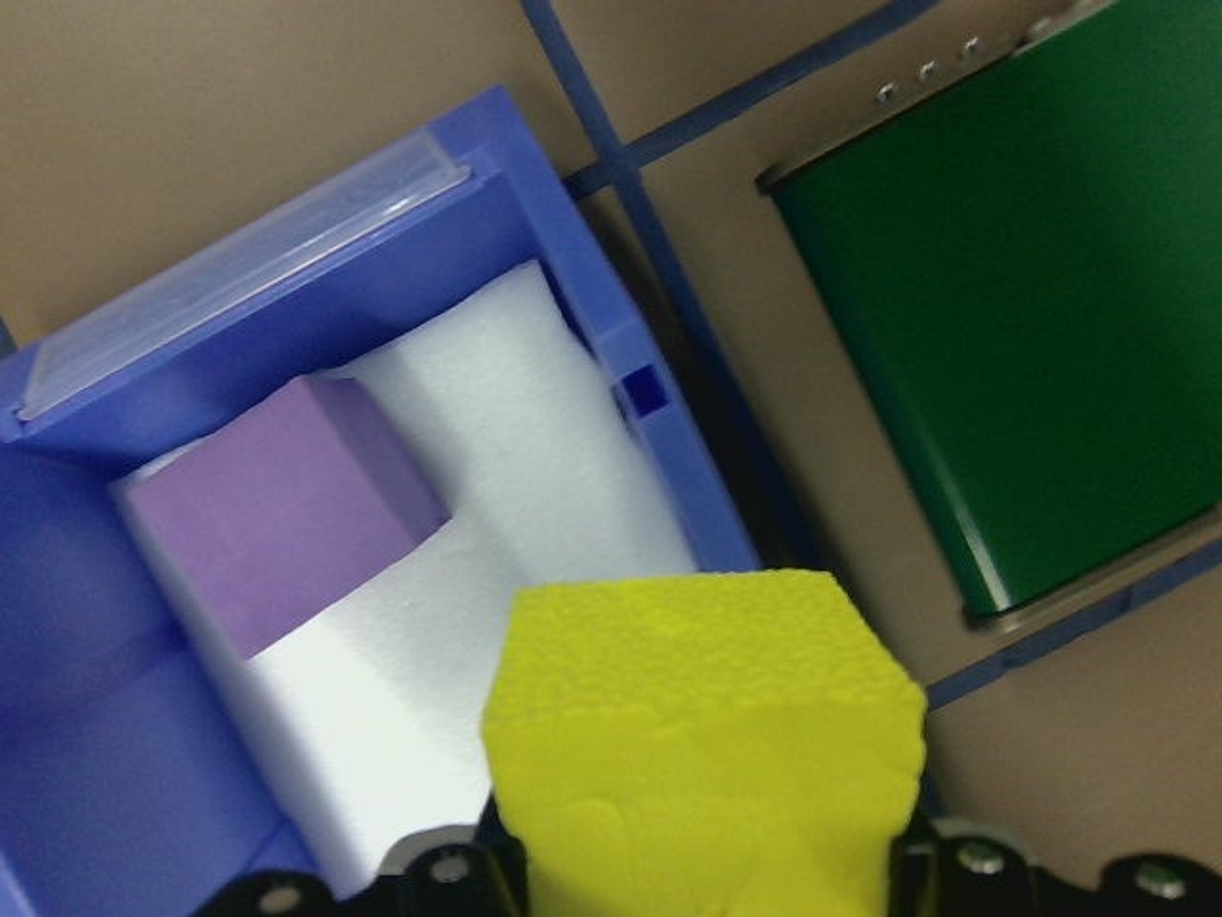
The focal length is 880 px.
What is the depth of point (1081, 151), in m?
0.259
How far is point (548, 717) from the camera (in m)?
0.116
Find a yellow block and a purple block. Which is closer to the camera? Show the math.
Yellow block: pixel (705, 738), depth ≈ 11.7 cm
Purple block: pixel (289, 505), depth ≈ 24.8 cm
Comparison: 11.7 < 24.8
Closer to the camera: yellow block
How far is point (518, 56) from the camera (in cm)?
32.3
